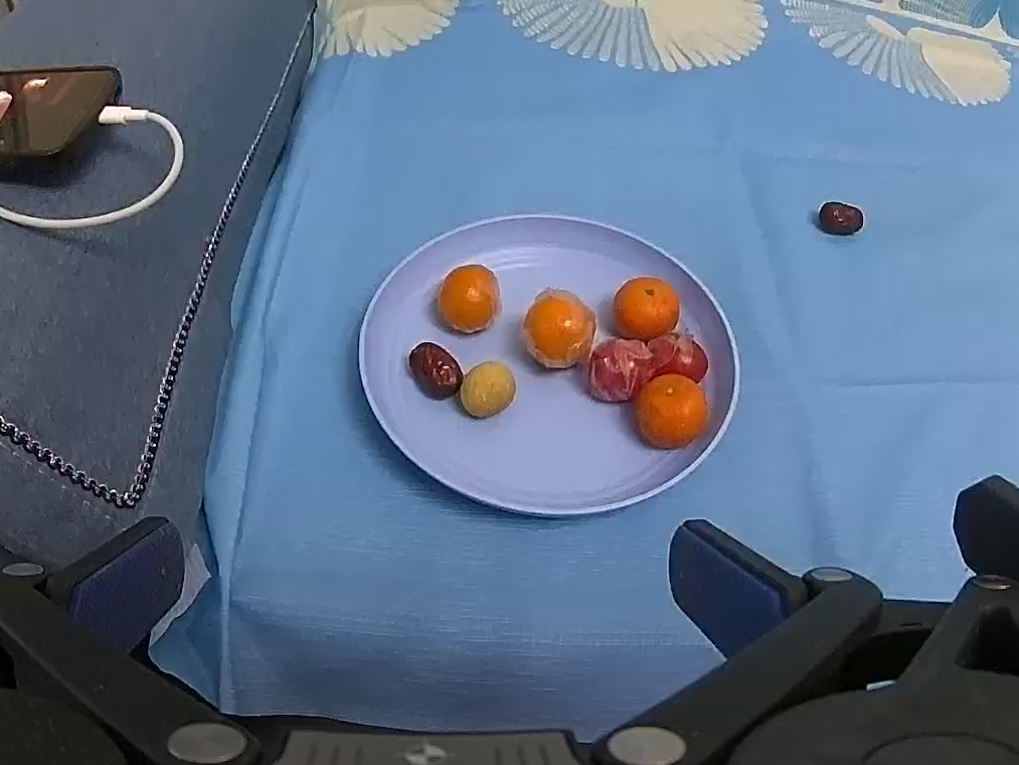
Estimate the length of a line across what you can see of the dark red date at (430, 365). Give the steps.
Physical size ≈ 3.3 cm
Edge pixels: (412, 348), (457, 392)
Size in the image = √((457 - 412)² + (392 - 348)²) = 63 px
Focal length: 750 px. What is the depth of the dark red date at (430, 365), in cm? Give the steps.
Depth = focal length × physical size / size in the image = 750 × 3.3 / 63 = 39.3 cm
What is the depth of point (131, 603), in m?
0.113
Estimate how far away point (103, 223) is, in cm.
31.3
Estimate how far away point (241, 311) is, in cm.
42.5
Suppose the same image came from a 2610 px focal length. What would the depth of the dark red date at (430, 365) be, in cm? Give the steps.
Depth = focal length × physical size / size in the image = 2610 × 3.3 / 63 = 136.7 cm
